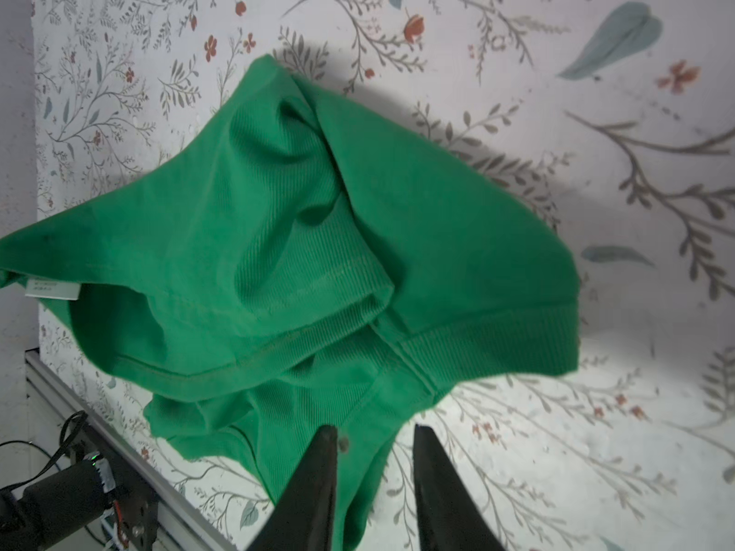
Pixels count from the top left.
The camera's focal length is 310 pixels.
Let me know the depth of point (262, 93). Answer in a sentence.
It's 15.4 cm away.

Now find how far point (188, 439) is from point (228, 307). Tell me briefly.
Looks like 14.6 cm.

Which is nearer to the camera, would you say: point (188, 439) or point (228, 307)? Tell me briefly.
Point (228, 307).

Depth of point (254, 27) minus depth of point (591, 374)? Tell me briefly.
Looks like 8.3 cm.

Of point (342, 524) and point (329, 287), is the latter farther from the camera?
nope

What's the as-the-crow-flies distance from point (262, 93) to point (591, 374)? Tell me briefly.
~19.6 cm

